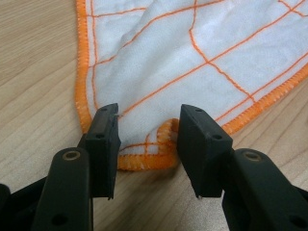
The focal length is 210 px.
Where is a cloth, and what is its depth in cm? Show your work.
Pixel: (195, 47)
Edges: (75, 85), (296, 85)
Size in the image = 296 − 75 = 221 px
Physical size ≈ 14.1 cm
Depth = focal length × physical size / size in the image = 210 × 14.1 / 221 = 13.4 cm
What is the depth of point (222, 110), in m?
0.12
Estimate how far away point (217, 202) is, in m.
0.10
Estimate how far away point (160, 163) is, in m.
0.10
